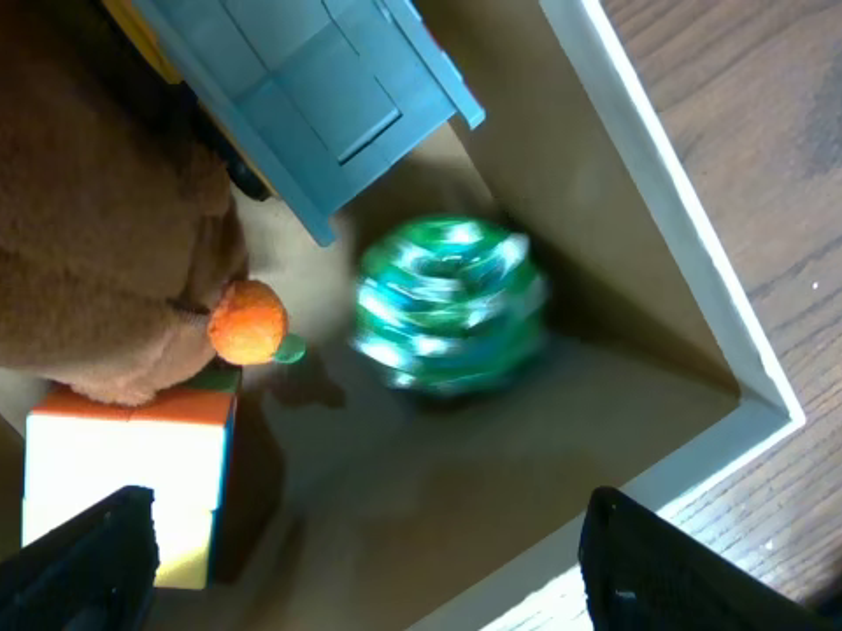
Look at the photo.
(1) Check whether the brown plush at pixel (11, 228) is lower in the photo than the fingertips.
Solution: no
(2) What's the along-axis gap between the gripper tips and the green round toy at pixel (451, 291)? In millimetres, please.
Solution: 93 millimetres
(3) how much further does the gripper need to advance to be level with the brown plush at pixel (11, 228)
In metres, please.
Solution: 0.030 metres
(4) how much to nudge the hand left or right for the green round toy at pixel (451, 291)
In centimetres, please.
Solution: 2.9 centimetres right
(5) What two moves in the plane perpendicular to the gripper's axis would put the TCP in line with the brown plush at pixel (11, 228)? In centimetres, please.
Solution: 6.3 centimetres left and 4.1 centimetres up
